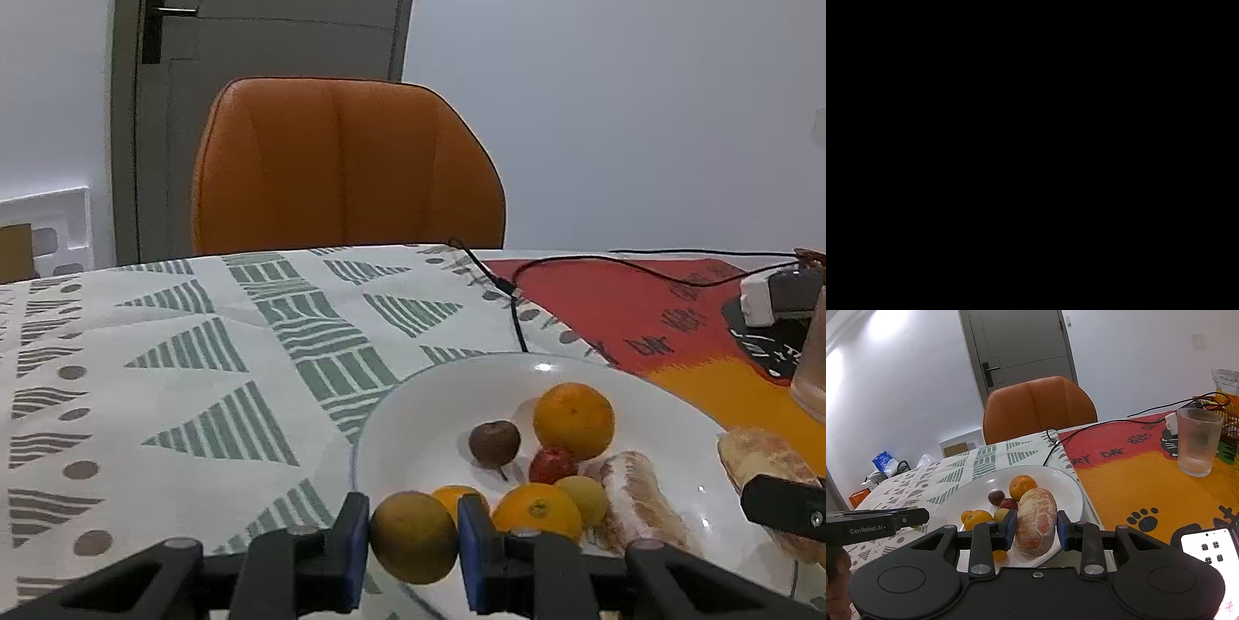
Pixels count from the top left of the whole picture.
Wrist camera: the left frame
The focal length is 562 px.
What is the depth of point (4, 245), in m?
1.240
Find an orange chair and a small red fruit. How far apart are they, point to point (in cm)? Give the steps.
Orange chair: pixel (345, 166), depth ~ 76.9 cm
Small red fruit: pixel (551, 465), depth ~ 26.1 cm
Gap across the image ~ 38.3 cm
Depth gap = 76.9 - 26.1 = 50.8 cm
Straight-line distance = sqrt(gap across the image**2 + depth gap**2) = sqrt(38.3**2 + 50.8**2) = 63.6 cm
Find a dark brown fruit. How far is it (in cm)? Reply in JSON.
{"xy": [494, 443], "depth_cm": 27.2}
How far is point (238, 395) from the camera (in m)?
0.309
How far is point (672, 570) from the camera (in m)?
0.086
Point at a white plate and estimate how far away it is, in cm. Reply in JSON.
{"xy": [670, 420], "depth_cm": 29.2}
